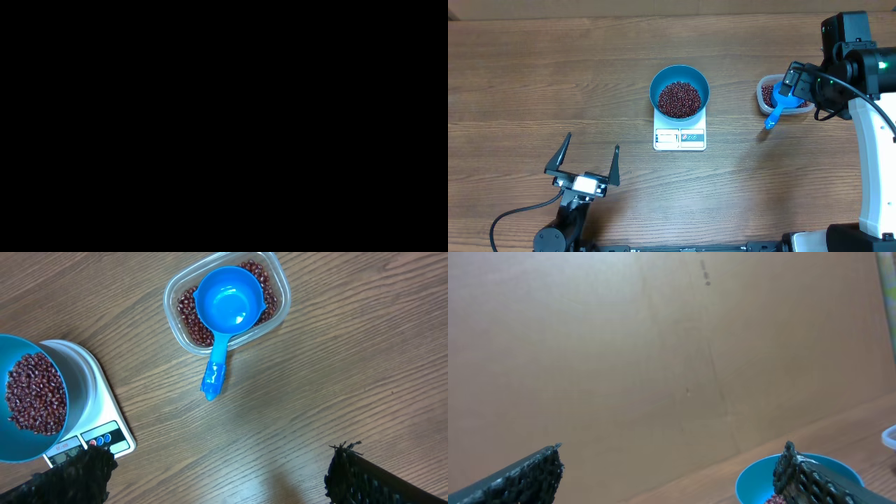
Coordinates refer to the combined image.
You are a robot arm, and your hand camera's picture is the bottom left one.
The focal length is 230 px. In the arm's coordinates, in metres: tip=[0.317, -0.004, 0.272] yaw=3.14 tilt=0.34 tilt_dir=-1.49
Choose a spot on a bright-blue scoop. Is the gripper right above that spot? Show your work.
Bright-blue scoop: pixel (229, 302)
Going straight down, the gripper lands at: (228, 383)
Error right in the image ≈ 0.001 m
Error up in the image ≈ 0.120 m
Image right, in the arm's axes = (cos(yaw), sin(yaw)) = (cos(3.14), sin(3.14)) = (-1.000, 0.002)
Image up, in the arm's axes = (-sin(yaw), cos(yaw)) = (-0.002, -1.000)
Move = error right · image right + error up · image up = 0.001 · (-1.000, 0.002) + 0.120 · (-0.002, -1.000) = (-0.001, -0.120) m
Goal = tip + move = (0.317, -0.004) + (-0.001, -0.120) = (0.316, -0.124) m
Length of the move = √((-0.001)² + (-0.120)²) = 0.120 m
Lined up (within 0.02 m)? 0.120 ≥ 0.02, so no
